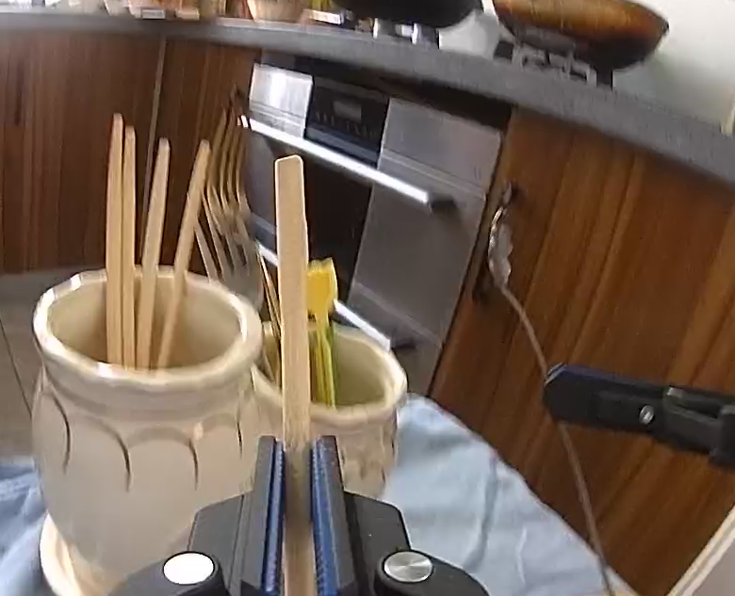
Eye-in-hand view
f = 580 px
### the depth at the point at (351, 183)? I need it in mm. Leave out the unit.
892

### Which is closest to the camera between the point at (149, 438) and the point at (307, 496)?
point at (307, 496)

### Camera-to-point at (85, 234) range? I need it in mm. Leave out the unit.
1458

### Of the point at (551, 86) and the point at (14, 18), which one is farther from the camera?
point at (14, 18)

### Estimate the distance between the camera and the point at (719, 61). I need it in mm. Leave out the unit.
915

### If I drew a straight line from the point at (85, 234) to the point at (14, 18), how long would it be? I need it in mm. Leave out the unit.
633

